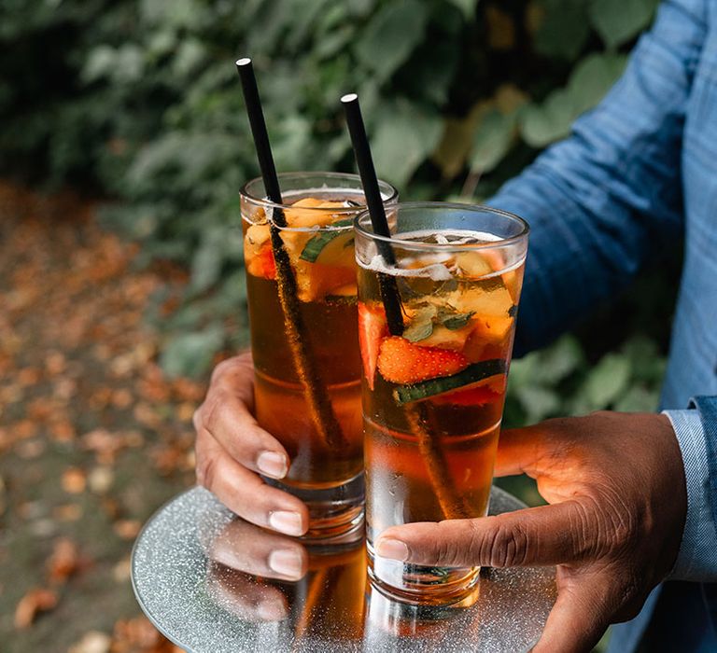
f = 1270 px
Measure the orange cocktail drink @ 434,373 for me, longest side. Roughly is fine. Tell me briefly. close to 0.16 m
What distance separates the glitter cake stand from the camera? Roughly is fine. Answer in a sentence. I'd estimate 0.57 m.
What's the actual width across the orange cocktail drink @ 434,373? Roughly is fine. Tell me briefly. 0.06 m or so.
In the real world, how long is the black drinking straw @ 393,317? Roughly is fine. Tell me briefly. Approximately 0.18 m.
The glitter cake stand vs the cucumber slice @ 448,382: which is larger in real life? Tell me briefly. The glitter cake stand.
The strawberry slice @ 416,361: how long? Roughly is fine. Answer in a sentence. It's about 0.04 m long.
